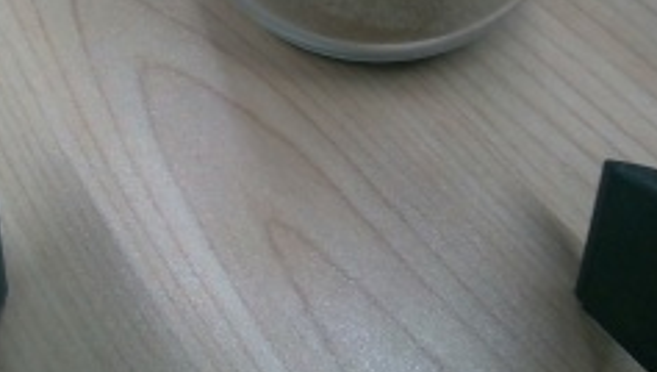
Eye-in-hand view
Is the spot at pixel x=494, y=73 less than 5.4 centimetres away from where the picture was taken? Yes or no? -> No.
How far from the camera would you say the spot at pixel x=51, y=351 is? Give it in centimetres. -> About 9.4 centimetres.
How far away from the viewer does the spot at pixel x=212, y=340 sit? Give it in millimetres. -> About 98 millimetres.
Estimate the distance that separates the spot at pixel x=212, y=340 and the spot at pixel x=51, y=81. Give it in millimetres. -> About 60 millimetres.
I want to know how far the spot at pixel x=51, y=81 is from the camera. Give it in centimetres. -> About 11.3 centimetres.
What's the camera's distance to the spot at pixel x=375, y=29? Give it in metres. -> About 0.110 metres.
